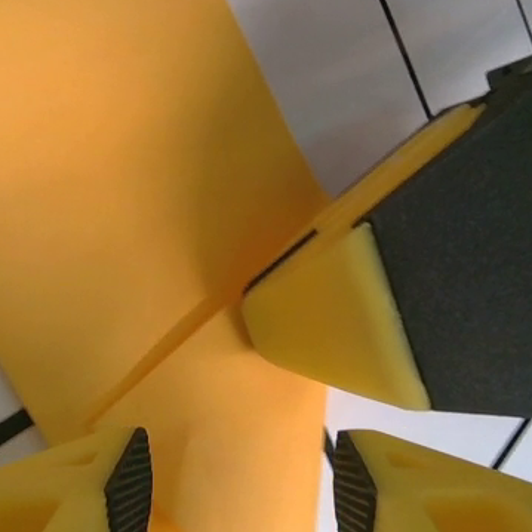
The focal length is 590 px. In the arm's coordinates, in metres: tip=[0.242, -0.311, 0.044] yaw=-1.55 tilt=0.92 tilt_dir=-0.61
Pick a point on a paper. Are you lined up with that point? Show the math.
Paper: at (61, 105)
Going straight down, the gripper lands at: (142, 439)
Error right in the picture ≈ -0.022 m
Error up in the picture ≈ 0.068 m
Picture right, in the arm's axes = (cos(yaw), sin(yaw)) = (cos(-1.55), sin(-1.55)) = (0.021, -1.000)
Picture up, in the arm's axes = (-sin(yaw), cos(yaw)) = (1.000, 0.021)
Move = error right · picture right + error up · picture up = -0.022 · (0.021, -1.000) + 0.068 · (1.000, 0.021) = (0.068, 0.023) m
New position = tip + move = (0.242, -0.311) + (0.068, 0.023) = (0.310, -0.288) m
Distance to move = √(0.068² + 0.023²) = 0.072 m
Lined up (within 0.02 m)? 0.072 ≥ 0.02, so no
